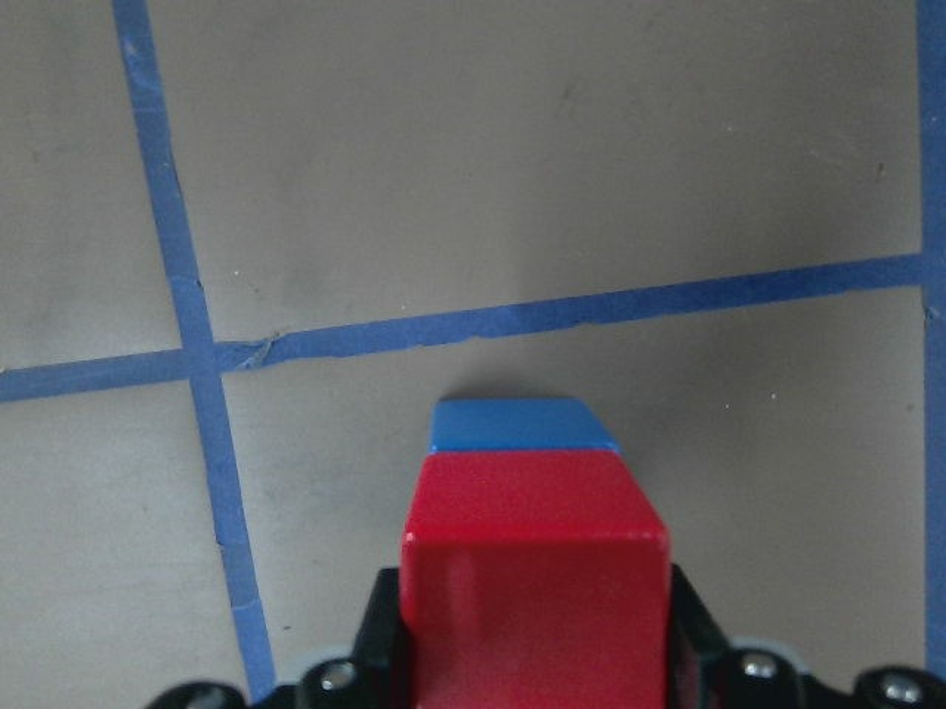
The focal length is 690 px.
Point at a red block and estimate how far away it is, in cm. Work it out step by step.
Location: (537, 553)
Endpoints: (401, 579), (668, 579)
Apparent span = 668 - 401 = 267 px
Actual span ≈ 5.2 cm
Distance from the camera = focal length × actual span / apparent span = 690 × 5.2 / 267 = 13.4 cm
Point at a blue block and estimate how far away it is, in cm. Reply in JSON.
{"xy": [467, 424], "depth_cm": 19.4}
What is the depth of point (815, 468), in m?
0.229
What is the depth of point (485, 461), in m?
0.167
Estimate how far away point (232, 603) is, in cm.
23.1
